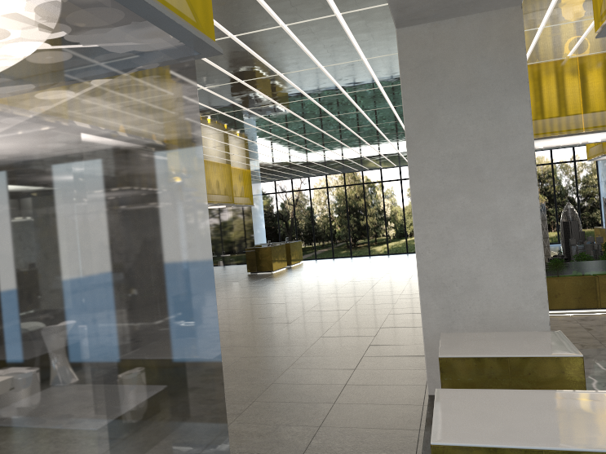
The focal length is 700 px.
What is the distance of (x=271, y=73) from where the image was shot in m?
15.2

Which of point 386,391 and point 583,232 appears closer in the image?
point 386,391

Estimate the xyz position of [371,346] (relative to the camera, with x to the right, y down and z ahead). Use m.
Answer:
(1.33, 2.47, 15.07)

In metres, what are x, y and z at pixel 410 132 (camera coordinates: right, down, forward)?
(1.50, -1.37, 10.85)

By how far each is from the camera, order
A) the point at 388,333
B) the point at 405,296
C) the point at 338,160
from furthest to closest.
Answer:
1. the point at 338,160
2. the point at 405,296
3. the point at 388,333

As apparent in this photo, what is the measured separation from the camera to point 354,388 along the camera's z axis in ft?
37.5

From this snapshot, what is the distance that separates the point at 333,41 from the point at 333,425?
23.4 feet

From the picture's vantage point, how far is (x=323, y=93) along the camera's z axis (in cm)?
1839

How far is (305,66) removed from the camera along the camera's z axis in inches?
590

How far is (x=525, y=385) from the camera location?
766cm

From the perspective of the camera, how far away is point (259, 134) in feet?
82.0

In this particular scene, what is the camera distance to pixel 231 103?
18.1 meters

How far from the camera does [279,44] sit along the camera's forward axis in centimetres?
1286

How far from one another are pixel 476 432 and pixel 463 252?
5.87 m

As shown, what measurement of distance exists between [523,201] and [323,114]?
12048 mm

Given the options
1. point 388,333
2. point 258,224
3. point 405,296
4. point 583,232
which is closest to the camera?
point 388,333

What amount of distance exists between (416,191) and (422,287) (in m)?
1.39

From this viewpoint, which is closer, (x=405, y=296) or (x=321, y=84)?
(x=321, y=84)

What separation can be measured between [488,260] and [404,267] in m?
26.6

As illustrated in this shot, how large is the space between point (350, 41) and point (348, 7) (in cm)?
212

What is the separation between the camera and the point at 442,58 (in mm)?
10753

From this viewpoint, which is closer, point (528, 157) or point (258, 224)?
point (528, 157)

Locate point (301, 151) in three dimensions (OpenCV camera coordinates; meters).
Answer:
(-0.14, -3.41, 32.32)
